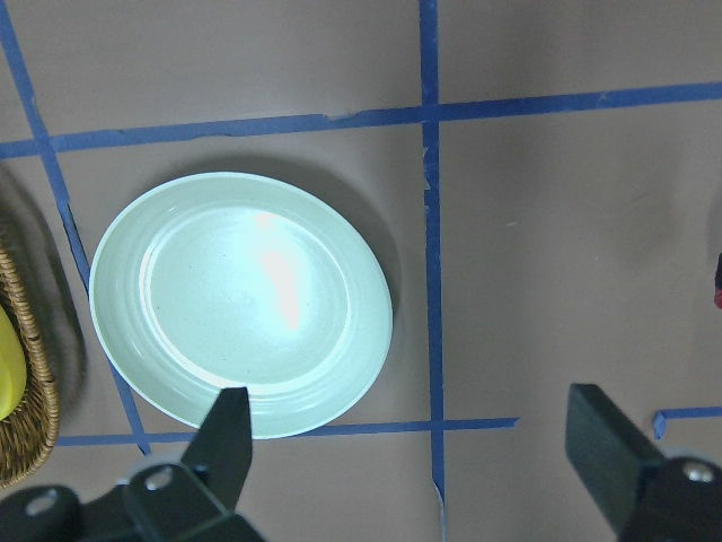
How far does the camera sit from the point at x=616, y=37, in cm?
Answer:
29 cm
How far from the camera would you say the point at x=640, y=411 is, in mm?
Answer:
399 mm
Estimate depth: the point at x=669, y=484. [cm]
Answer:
10 cm
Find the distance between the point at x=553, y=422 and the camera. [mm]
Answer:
405 mm
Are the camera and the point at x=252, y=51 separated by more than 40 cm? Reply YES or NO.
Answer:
NO
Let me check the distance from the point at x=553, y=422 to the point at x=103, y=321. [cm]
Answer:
33 cm
